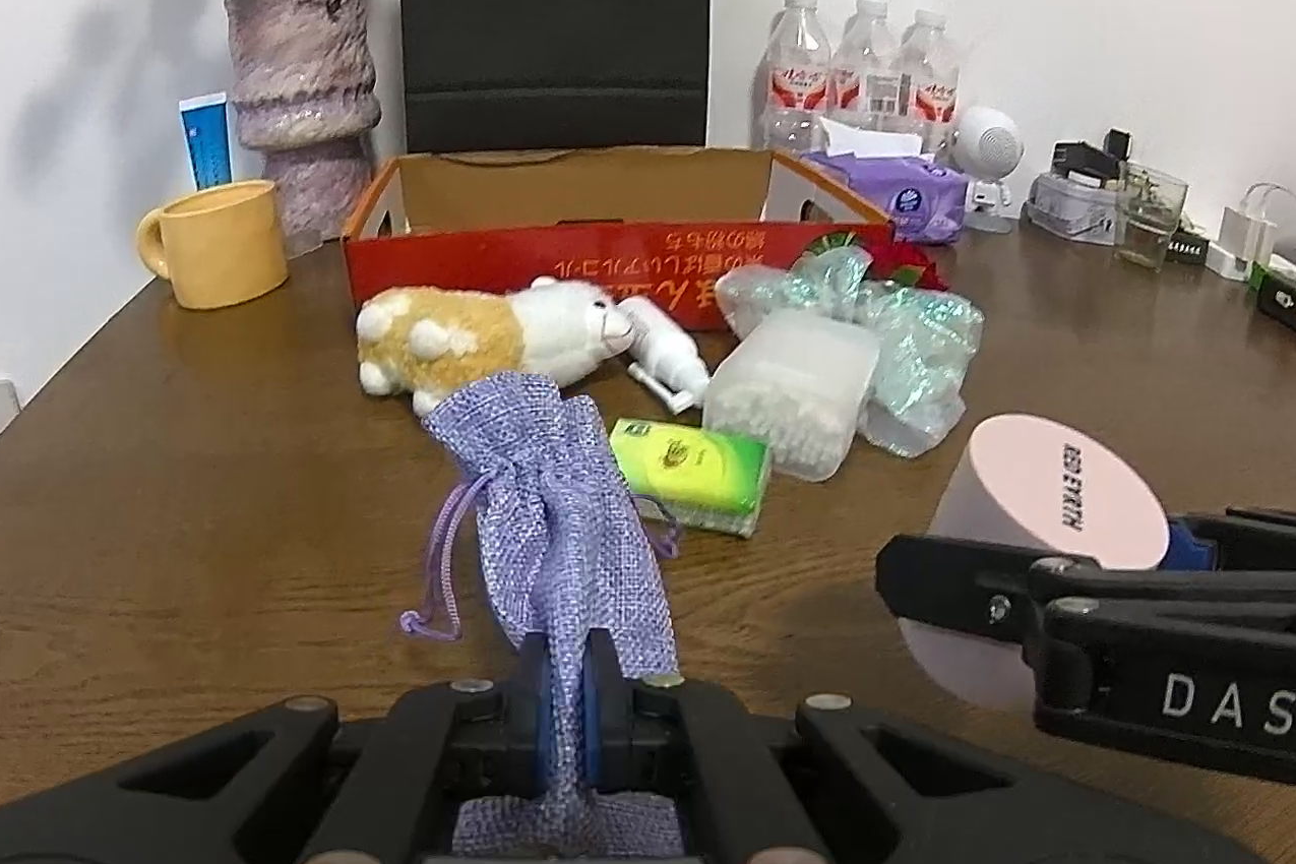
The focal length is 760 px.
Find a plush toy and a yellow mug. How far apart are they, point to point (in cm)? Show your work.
Plush toy: pixel (424, 340), depth ≈ 33.0 cm
Yellow mug: pixel (216, 244), depth ≈ 49.1 cm
Offset in the image plane ≈ 21.7 cm
Depth offset = 49.1 − 33.0 = 16.1 cm
Distance = √(offset in the image plane² + depth offset²) = √(21.7² + 16.1²) = 27.0 cm
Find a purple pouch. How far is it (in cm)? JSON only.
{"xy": [921, 193], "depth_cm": 59.3}
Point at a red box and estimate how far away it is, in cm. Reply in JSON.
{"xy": [651, 230], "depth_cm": 40.9}
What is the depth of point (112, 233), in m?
0.718
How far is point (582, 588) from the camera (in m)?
0.162
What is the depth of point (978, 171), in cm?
67.8
